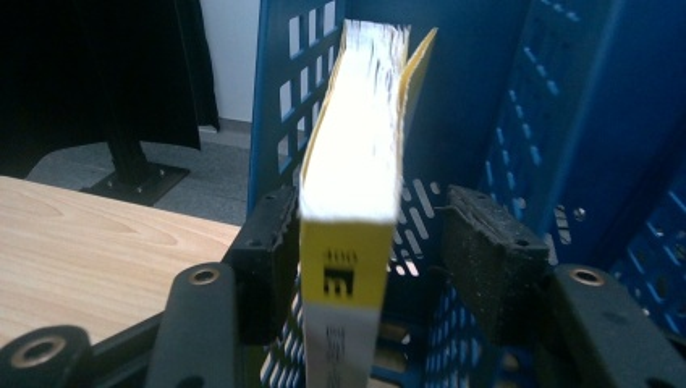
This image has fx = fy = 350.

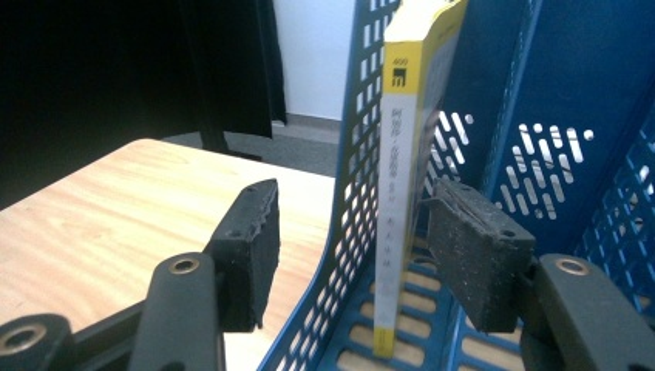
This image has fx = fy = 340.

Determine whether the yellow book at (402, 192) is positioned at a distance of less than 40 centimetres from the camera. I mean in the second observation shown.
Yes.
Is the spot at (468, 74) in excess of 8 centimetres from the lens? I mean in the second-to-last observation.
Yes.
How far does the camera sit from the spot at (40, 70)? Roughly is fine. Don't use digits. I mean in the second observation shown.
One hundred seven centimetres.
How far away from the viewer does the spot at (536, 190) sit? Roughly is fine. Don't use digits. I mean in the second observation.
Twenty-eight centimetres.
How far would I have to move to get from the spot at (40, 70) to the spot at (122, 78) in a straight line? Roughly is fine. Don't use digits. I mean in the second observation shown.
Twenty-eight centimetres.
